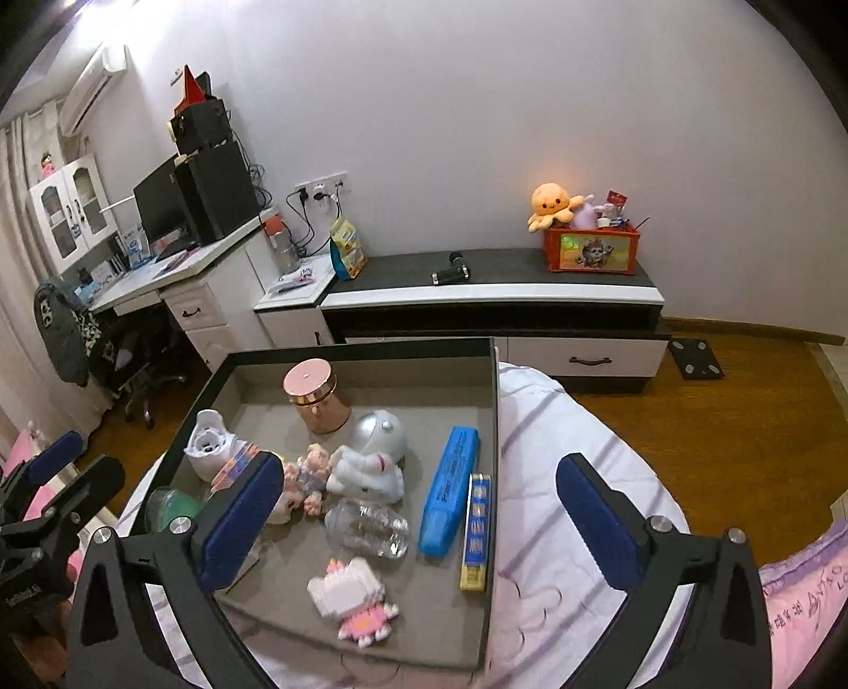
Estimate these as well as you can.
[request] Width across the blue highlighter at pixel column 449, row 491, please. (Unit: cm)
[reply] 2.6 centimetres
[request] What is the depth value of the white astronaut at pixel column 371, row 456, in cm?
[reply] 20.1 centimetres
